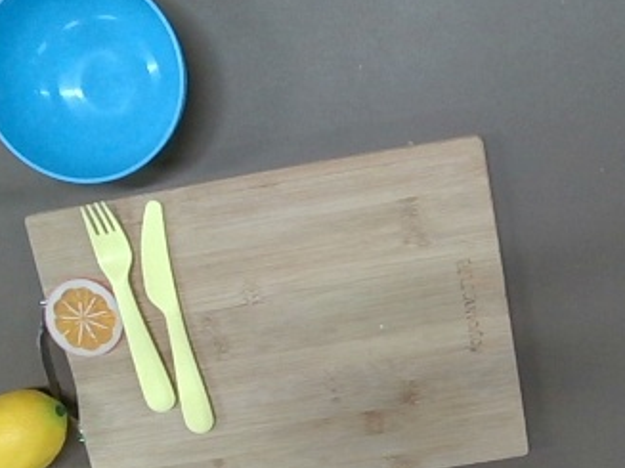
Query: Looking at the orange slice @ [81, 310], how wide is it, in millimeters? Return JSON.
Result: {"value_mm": 56}
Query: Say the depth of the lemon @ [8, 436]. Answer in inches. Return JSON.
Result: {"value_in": 20.4}
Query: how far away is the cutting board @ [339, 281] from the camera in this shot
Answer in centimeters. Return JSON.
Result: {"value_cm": 52.7}
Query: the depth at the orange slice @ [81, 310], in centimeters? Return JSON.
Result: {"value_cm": 53.4}
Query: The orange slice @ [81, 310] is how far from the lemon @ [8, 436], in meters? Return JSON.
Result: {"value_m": 0.101}
